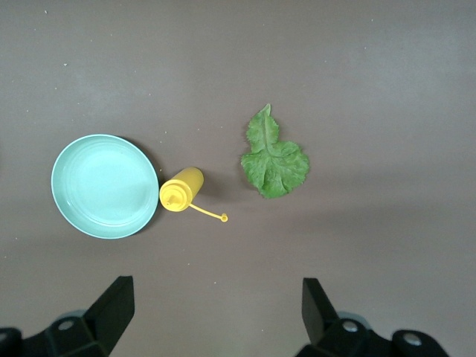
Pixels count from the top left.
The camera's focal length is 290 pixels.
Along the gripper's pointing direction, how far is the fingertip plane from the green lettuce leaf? 0.379 meters
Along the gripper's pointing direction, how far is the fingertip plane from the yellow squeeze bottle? 0.241 meters
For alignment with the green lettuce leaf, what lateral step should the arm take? 0.083 meters to the right
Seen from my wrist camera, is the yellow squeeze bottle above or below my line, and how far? 0.016 meters up
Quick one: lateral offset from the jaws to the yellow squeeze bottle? 0.071 meters to the left
